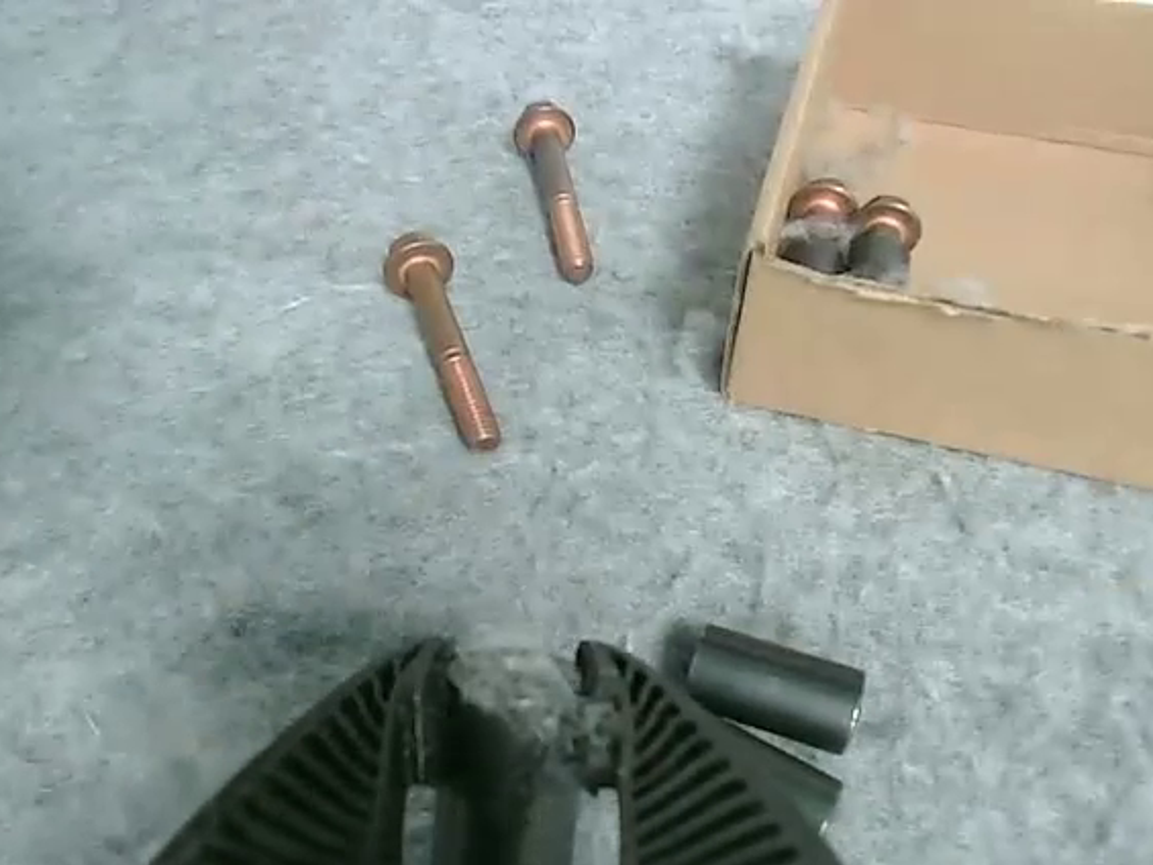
Query: Were this image turned on its side counterclockwise, would the loose bolts located at 445,339 be shown above or below the loose sleeve located at 776,688?
Result: below
Query: If the photo is rotated 90 degrees clockwise, which ends up farther right: the black sleeve located at 500,806 or the loose bolts located at 445,339?
Result: the loose bolts
Query: If the loose sleeve located at 776,688 and the loose bolts located at 445,339 were packed into a tray keeping their left-to-right order from the photo, which end would the loose bolts located at 445,339 go in, left or right?
Result: left
Query: When rendering a z-buffer whose values increase with distance from the camera, which has the larger value, the black sleeve located at 500,806 or the loose sleeve located at 776,688?
Result: the loose sleeve
Query: Would the black sleeve located at 500,806 need a longer hook than the loose bolts located at 445,339 to pull it in to the camera?
Result: no
